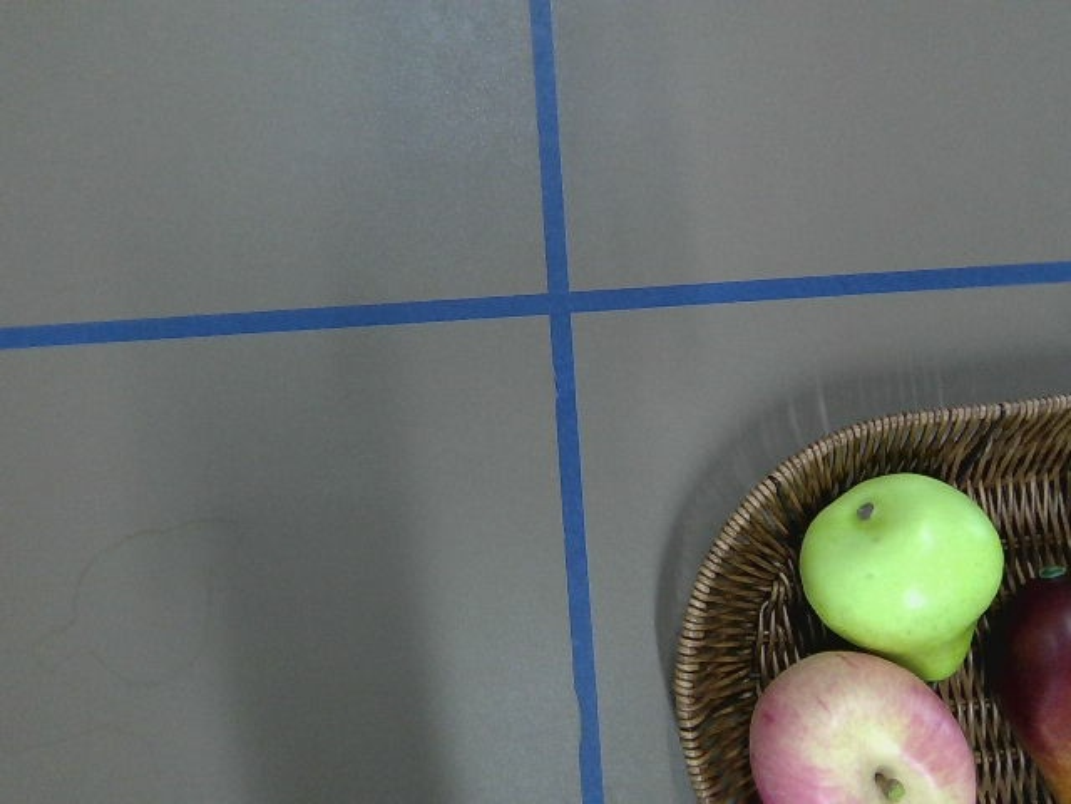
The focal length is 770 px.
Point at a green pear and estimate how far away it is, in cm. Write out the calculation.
Location: (902, 572)
Endpoints: (860, 645), (941, 481)
Size in the image = √((941 − 860)² + (645 − 481)²) = 183 px
True size ≈ 7.3 cm
Distance from the camera = focal length × true size / size in the image = 770 × 7.3 / 183 = 30.7 cm
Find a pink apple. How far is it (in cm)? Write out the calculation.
Location: (862, 737)
Endpoints: (750, 727), (959, 727)
Size in the image = 959 − 750 = 209 px
True size ≈ 7.6 cm
Distance from the camera = focal length × true size / size in the image = 770 × 7.6 / 209 = 28.0 cm
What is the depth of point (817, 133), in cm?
37.3
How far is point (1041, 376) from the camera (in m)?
0.371
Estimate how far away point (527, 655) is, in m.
0.357
